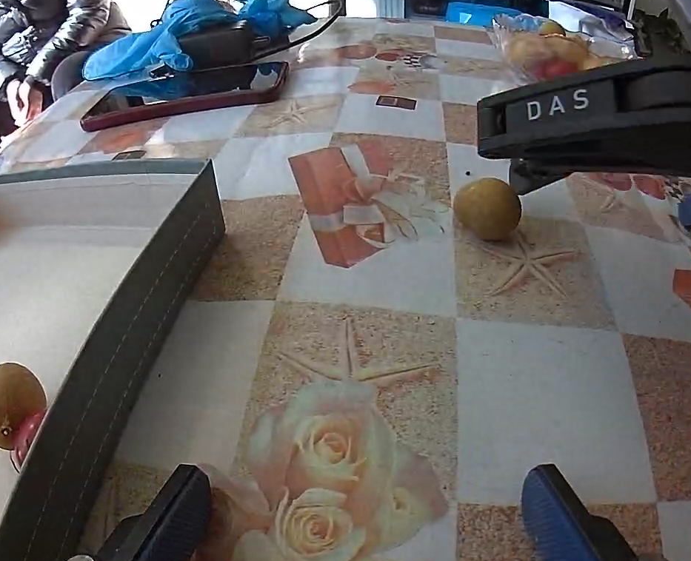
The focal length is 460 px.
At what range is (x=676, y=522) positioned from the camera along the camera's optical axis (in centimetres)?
9.3

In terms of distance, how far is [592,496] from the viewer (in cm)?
10.4

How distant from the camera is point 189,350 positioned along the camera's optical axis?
0.482 feet

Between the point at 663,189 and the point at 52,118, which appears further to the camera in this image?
the point at 52,118

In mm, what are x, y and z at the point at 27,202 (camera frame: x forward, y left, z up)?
(199, 169, 49)

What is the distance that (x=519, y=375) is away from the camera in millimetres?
134

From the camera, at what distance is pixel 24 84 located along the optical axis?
922mm

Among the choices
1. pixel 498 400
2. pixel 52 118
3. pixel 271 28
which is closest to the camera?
pixel 498 400

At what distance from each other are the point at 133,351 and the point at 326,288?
0.071 metres

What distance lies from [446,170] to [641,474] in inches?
6.51

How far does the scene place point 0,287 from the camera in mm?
174

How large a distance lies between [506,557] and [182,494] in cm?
8.2

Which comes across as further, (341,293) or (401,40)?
(401,40)

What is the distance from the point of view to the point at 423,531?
0.102m

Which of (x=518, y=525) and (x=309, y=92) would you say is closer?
(x=518, y=525)

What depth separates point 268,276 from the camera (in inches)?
6.69

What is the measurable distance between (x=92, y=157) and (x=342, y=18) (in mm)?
374

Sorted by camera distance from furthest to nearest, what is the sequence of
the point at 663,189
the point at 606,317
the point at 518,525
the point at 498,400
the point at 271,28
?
the point at 271,28, the point at 663,189, the point at 606,317, the point at 498,400, the point at 518,525

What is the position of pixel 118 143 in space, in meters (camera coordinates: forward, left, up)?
(0.277, 0.154, 0.099)

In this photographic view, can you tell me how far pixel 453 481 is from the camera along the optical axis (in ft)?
0.364

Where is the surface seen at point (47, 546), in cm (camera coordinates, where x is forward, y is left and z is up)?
(8.6, 8.0, -6.5)

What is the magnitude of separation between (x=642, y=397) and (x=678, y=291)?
0.068m

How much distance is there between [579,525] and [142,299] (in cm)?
13.5
